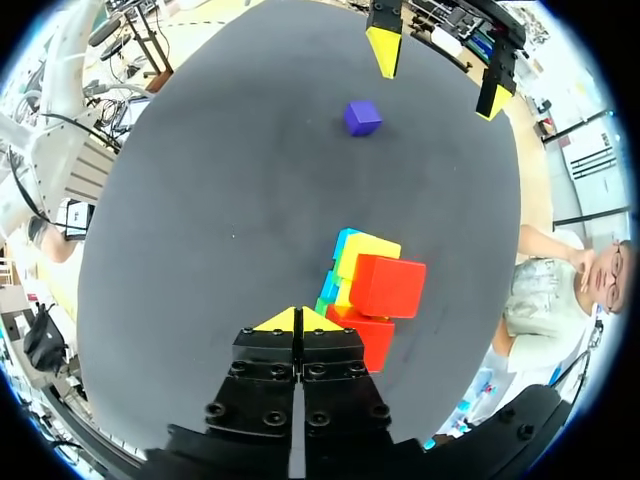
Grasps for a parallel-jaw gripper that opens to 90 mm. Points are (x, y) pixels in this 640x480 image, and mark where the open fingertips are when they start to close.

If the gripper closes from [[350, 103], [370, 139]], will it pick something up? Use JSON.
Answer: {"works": true}

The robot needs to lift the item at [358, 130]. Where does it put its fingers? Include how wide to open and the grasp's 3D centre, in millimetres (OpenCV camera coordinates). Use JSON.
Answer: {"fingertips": [[344, 102], [370, 141]], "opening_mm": 61, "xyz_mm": [59, -131, 218]}

